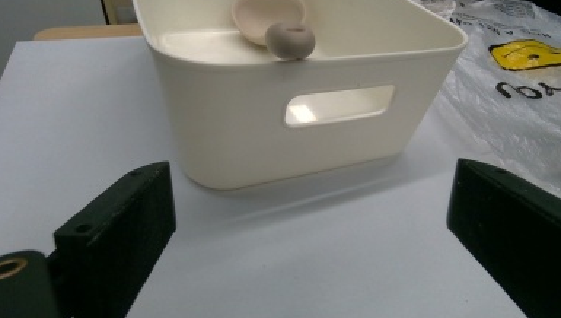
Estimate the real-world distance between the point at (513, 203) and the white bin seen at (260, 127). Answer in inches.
approximately 4.9 inches
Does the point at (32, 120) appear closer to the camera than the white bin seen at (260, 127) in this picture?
nope
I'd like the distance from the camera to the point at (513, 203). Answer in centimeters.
approximately 7.3 centimeters
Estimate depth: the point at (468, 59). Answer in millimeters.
approximately 391 millimeters
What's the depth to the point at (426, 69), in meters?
approximately 0.188 meters
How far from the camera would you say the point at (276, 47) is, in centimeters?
approximately 14.1 centimeters
